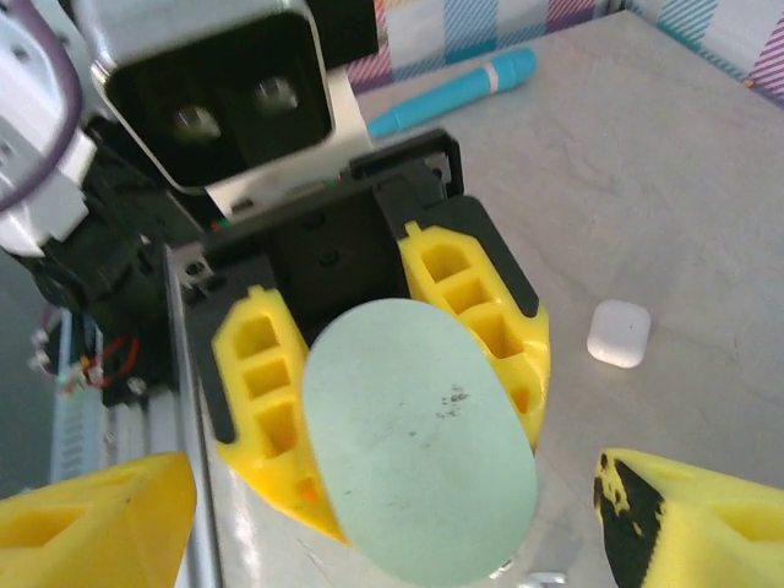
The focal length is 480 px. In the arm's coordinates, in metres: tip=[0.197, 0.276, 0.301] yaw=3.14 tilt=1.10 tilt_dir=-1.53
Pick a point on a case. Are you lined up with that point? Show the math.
Case: at (418, 441)
Spot straight below the gripper: (393, 477)
Error right in the image ≈ 0.006 m
Error up in the image ≈ 0.005 m
Image right, in the arm's axes = (cos(yaw), sin(yaw)) = (cos(3.14), sin(3.14)) = (-1.000, 0.002)
Image up, in the arm's axes = (-sin(yaw), cos(yaw)) = (-0.002, -1.000)
Move = error right × image right + error up × image up = 0.006 × (-1.000, 0.002) + 0.005 × (-0.002, -1.000) = (-0.006, -0.005) m
New position = tip + move = (0.197, 0.276) + (-0.006, -0.005) = (0.191, 0.271) m
Length of the move = √((-0.006)² + (-0.005)²) = 0.008 m
Lined up (within 0.02 m)? 0.008 < 0.02, so yes
